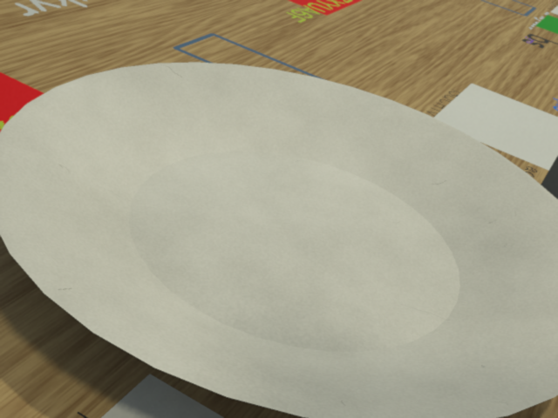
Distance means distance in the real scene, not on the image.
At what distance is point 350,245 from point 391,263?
0.047 ft

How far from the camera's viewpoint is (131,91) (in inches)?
11.12

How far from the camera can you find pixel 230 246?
23.8 centimetres

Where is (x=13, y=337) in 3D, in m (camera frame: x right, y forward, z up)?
(-0.064, 0.193, -0.031)

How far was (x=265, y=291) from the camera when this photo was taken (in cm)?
22.3

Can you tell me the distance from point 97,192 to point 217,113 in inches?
2.85

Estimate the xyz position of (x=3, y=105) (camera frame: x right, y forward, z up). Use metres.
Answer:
(-0.100, 0.288, 0.037)

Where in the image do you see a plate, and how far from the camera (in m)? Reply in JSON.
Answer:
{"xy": [288, 241], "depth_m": 0.247}

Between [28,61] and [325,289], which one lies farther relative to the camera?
[28,61]

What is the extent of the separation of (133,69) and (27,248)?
116 millimetres

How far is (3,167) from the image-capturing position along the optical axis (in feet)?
0.713

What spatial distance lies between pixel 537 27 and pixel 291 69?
0.805 feet

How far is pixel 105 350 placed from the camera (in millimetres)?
196

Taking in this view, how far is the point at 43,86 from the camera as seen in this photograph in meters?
0.308

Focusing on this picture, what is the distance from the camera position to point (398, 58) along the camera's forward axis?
0.428 metres

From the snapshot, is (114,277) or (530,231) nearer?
(114,277)

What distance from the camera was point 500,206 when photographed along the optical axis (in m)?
0.276

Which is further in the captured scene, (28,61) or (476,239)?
(28,61)
